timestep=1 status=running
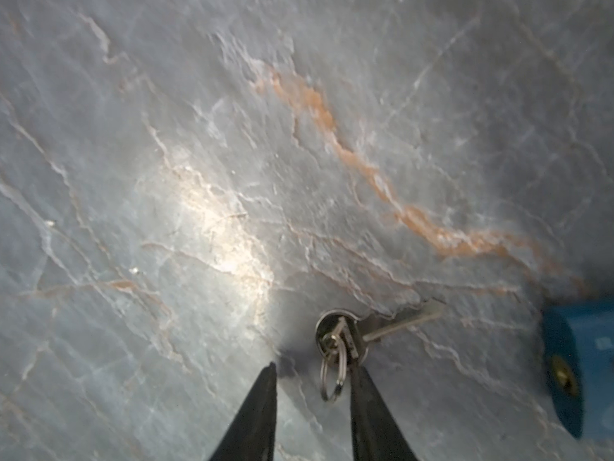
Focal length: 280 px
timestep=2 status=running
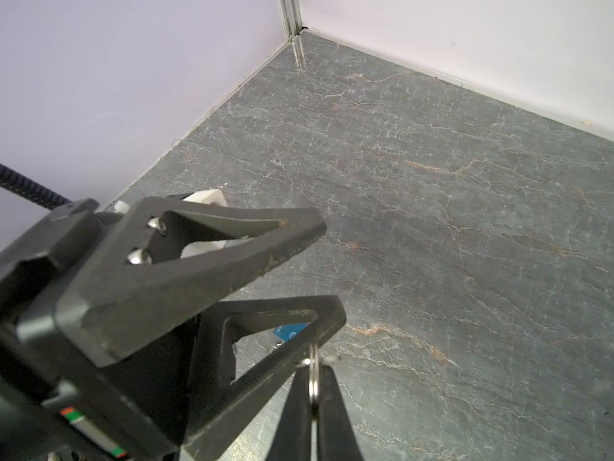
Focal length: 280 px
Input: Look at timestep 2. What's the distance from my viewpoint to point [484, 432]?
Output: 0.297 m.
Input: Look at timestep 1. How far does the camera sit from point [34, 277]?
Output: 0.107 m.
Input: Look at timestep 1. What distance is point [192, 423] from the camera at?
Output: 0.113 m.
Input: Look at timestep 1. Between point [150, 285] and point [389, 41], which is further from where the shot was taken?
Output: Point [150, 285].
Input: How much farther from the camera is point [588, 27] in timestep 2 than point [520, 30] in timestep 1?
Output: 0.302 m.
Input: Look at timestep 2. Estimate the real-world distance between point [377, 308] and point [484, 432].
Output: 0.159 m.
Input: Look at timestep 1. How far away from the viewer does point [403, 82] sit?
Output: 0.077 m.
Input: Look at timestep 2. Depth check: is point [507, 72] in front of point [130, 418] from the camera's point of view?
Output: Nope.
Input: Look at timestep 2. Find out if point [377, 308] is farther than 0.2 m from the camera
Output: Yep.
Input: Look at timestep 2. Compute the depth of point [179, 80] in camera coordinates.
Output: 0.574 m.
